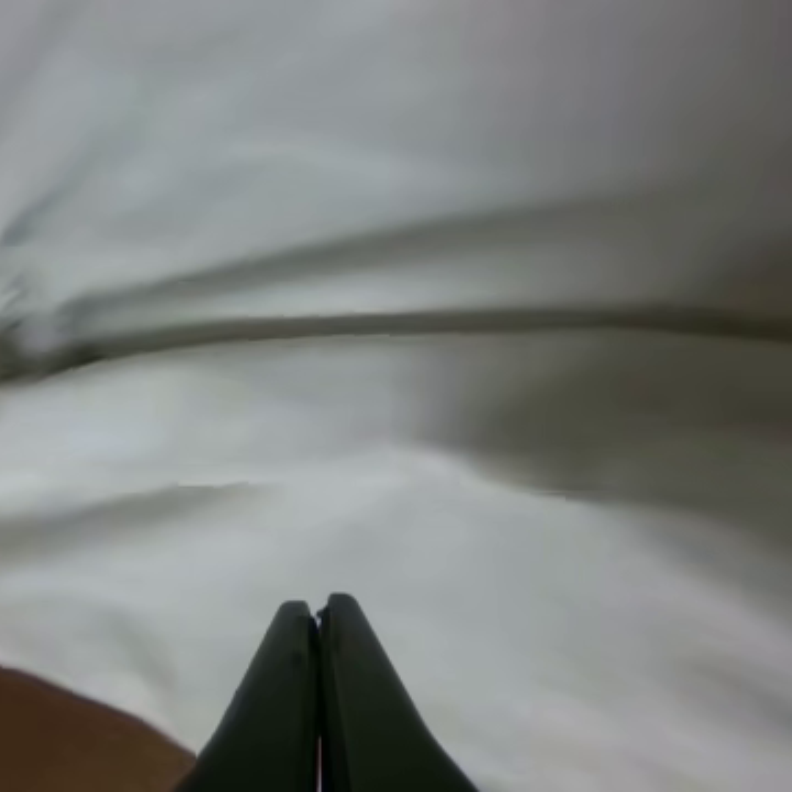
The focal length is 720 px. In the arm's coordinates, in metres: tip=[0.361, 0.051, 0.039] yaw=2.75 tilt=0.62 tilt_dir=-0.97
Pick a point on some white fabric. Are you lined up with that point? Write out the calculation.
White fabric: pixel (663, 531)
Going straight down, the gripper lands at: (448, 549)
Gap right in the picture ≈ 0.038 m
Gap up in the picture ≈ 0.009 m
Picture right, in the arm's axes = (cos(yaw), sin(yaw)) = (cos(2.75), sin(2.75)) = (-0.924, 0.382)
Picture up, in the arm's axes = (-sin(yaw), cos(yaw)) = (-0.382, -0.924)
Move = gap right · picture right + gap up · picture up = 0.038 · (-0.924, 0.382) + 0.009 · (-0.382, -0.924) = (-0.039, 0.006) m
New position = tip + move = (0.361, 0.051) + (-0.039, 0.006) = (0.322, 0.057) m
Length of the move = √((-0.039)² + 0.006²) = 0.039 m
Lined up (within 0.02 m)? 0.039 ≥ 0.02, so no
